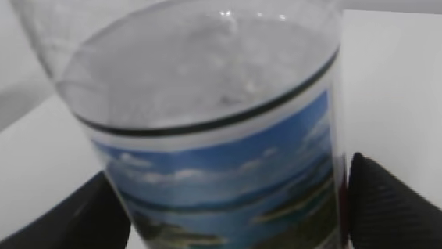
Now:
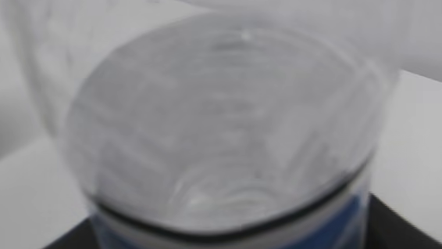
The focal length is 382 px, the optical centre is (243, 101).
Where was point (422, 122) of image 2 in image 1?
[416, 64]
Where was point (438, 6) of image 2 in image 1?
out of view
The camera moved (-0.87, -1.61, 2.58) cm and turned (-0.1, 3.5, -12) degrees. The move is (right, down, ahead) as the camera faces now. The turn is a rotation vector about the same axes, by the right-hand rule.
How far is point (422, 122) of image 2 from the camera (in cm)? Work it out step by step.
In image 1: (416, 64)
Lens distortion: small
With the camera's turn undone = (416, 64) rotated by (0.1, -3.5, 12) degrees = (393, 98)
Parallax in x = 393 - 422 = -29 px
Pixels from centre = 393 - 243 = 150 px
Depth = (focal length × move right - pixels from centre × move ahead) / parallax = (382 × (-0.87) - 150 × 2.58) / (-29) = (-332.34 - 387) / (-29) = -719.34 / (-29) = 24.8 cm
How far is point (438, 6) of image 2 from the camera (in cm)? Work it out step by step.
In image 1: out of view, so can't triangulate
Estimated depth ≈ 32.0 cm
